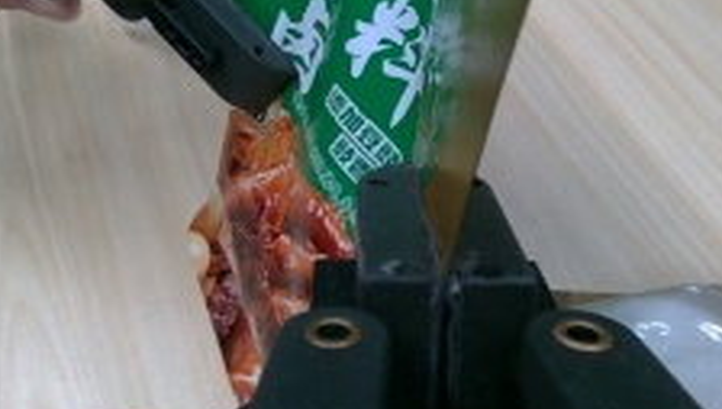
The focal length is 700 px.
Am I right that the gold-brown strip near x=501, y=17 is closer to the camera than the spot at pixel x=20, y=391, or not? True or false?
true

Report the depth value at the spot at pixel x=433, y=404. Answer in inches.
3.1 in

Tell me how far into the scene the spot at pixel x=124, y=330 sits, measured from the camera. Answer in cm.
25.7 cm

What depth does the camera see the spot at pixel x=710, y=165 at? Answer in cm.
28.3 cm

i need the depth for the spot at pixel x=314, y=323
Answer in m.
0.073 m

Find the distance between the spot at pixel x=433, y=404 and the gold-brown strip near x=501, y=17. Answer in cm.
4.3 cm

